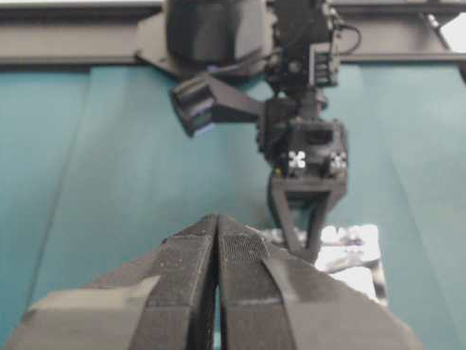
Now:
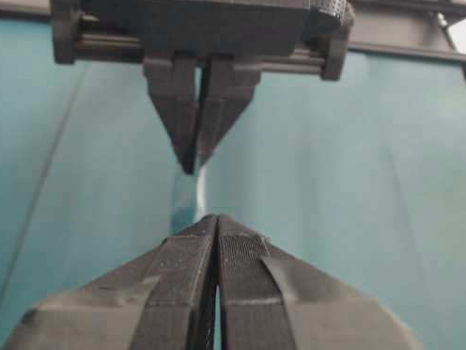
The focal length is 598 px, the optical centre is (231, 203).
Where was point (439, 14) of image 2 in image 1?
[429, 15]
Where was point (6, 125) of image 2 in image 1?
[8, 177]
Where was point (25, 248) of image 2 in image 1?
[35, 299]
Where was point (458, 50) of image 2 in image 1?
[452, 49]
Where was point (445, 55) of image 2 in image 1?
[439, 56]
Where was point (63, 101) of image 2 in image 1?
[63, 147]
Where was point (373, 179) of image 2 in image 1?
[377, 190]
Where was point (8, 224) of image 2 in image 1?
[17, 276]
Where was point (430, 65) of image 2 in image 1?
[426, 68]
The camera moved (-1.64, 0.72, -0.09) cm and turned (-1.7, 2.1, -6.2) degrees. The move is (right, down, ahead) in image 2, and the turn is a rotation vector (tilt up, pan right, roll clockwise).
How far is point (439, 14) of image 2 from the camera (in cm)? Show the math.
Same point in image 1: (429, 15)
Lens distortion: small
Corrected for the turn = (429, 15) rotated by (1.7, -2.1, 6.2) degrees = (427, 19)
Shift in x = 427 − 439 = -12 px
Pixels from centre = 427 − 231 = 196 px
Depth = (focal length × move right − pixels from centre × move ahead) ÷ shift = (598 × (-1.64) − 196 × (-0.09)) ÷ (-12) = (-980.72 − (-17.64)) ÷ (-12) = -963.08 ÷ (-12) = 80.3 cm
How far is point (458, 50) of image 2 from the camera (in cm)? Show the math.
Same point in image 1: (452, 49)
Lens distortion: small
Corrected for the turn = (452, 49) rotated by (1.7, -2.1, 6.2) degrees = (445, 56)
Shift in x = 445 − 458 = -13 px
Pixels from centre = 445 − 231 = 214 px
Depth = (focal length × move right − pixels from centre × move ahead) ÷ shift = (598 × (-1.64) − 214 × (-0.09)) ÷ (-13) = (-980.72 − (-19.26)) ÷ (-13) = -961.46 ÷ (-13) = 74.0 cm
